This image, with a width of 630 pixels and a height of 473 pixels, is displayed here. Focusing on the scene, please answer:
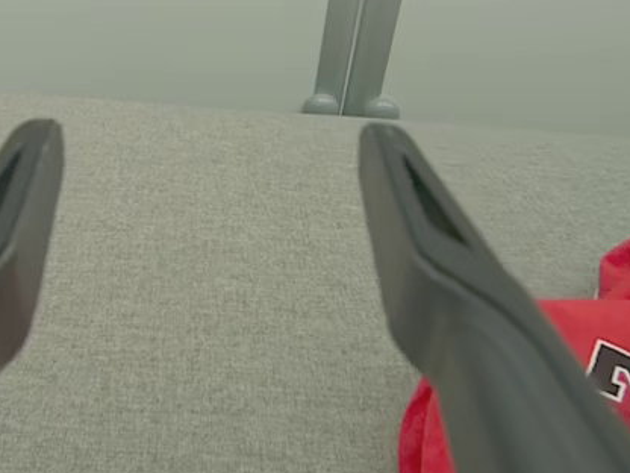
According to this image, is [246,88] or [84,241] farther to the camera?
[246,88]

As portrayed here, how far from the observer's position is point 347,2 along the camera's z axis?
2.465 ft

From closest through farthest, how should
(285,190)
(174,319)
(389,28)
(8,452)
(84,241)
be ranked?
(8,452)
(174,319)
(84,241)
(285,190)
(389,28)

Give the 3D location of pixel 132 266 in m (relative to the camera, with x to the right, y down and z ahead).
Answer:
(-0.081, 0.014, 0.331)

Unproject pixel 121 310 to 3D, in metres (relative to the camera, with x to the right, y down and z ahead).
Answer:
(-0.080, 0.031, 0.309)

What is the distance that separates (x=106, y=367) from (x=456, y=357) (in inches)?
8.94

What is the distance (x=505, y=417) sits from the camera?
74 millimetres

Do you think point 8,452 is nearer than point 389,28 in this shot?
Yes

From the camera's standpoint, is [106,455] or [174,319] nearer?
[106,455]

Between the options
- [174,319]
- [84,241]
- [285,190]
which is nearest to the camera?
[174,319]

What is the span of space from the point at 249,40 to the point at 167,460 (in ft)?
1.882

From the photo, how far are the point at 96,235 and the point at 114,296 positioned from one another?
0.144 feet

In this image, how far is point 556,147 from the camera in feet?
1.656

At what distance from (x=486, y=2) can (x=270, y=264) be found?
52.8 centimetres

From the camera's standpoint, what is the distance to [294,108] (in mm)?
817

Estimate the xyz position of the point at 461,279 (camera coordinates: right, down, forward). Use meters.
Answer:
(0.015, 0.004, 0.084)

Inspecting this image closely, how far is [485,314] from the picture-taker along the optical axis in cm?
8.1

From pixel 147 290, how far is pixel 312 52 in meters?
0.514

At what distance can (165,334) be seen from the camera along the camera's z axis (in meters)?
0.302

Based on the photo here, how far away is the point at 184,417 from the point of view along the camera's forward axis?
27.5 centimetres

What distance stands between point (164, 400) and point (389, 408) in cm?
8.3

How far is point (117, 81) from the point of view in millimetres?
768

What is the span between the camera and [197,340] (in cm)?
30.3
